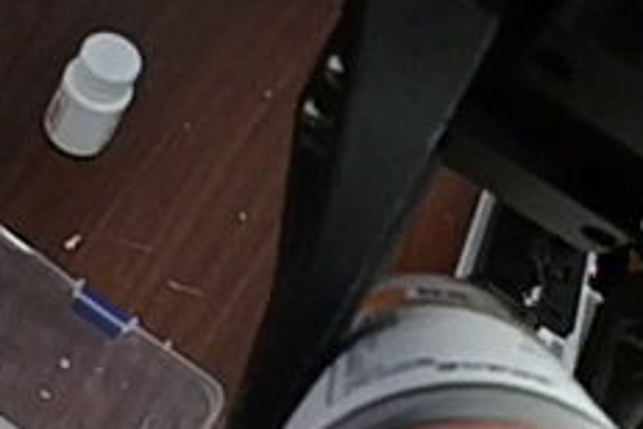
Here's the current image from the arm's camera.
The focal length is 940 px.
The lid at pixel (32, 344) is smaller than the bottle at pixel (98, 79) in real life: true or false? False
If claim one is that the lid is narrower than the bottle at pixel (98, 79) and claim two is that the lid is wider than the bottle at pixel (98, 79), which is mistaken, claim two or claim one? Claim one
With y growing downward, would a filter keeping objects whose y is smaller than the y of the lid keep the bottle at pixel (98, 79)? Yes
